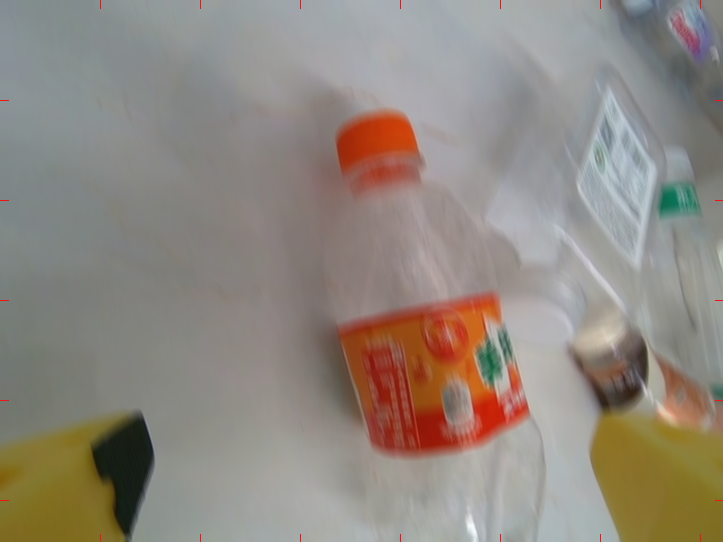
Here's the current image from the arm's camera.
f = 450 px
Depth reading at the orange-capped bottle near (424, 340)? The depth is 5.1 in.
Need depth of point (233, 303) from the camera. Roughly 5.9 in from the viewpoint.
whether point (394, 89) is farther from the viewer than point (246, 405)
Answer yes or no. yes
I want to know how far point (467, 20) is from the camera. Close to 10.7 in.
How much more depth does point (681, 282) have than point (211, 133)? Point (681, 282) sits 5.2 in further back.
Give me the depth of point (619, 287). It's roughly 8.1 in from the lens.
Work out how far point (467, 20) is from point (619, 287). approx 7.2 in
